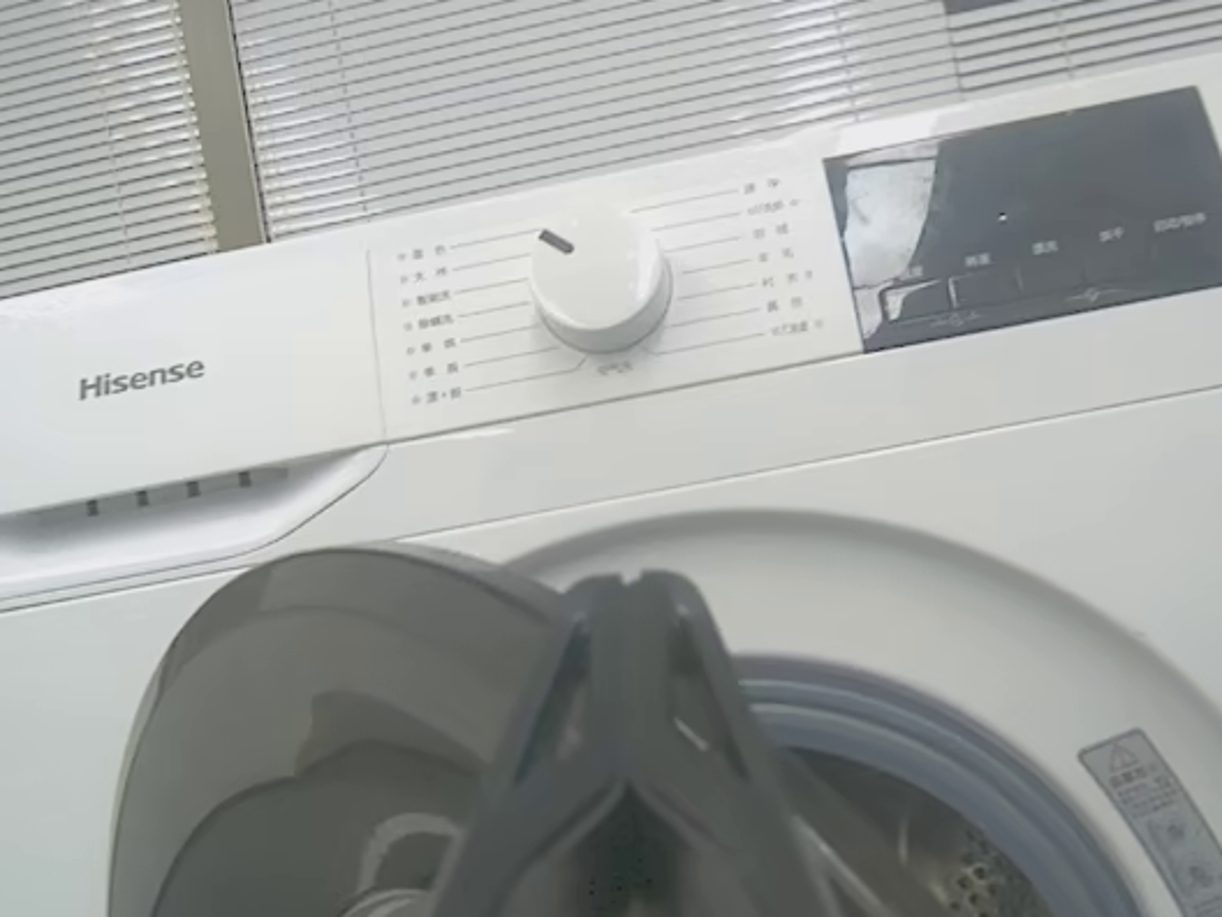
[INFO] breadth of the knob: 5 cm
